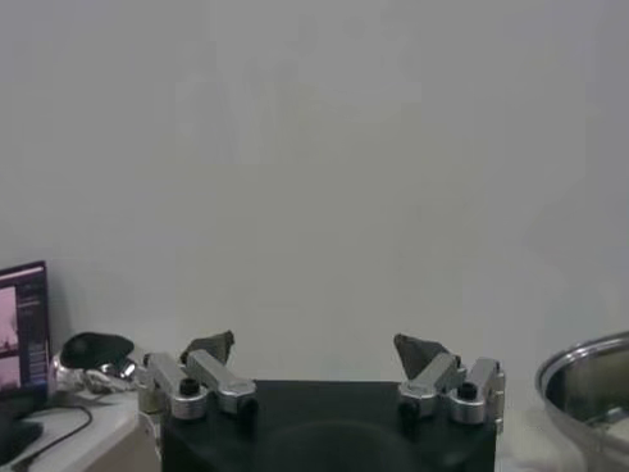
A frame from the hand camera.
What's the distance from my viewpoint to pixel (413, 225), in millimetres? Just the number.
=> 681
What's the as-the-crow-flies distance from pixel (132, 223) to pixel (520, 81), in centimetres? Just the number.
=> 69.3
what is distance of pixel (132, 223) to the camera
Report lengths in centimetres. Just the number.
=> 76.4
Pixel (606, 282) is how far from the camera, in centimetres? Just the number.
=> 63.3
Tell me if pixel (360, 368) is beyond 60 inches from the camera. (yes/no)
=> no
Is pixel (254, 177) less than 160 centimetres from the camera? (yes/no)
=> yes
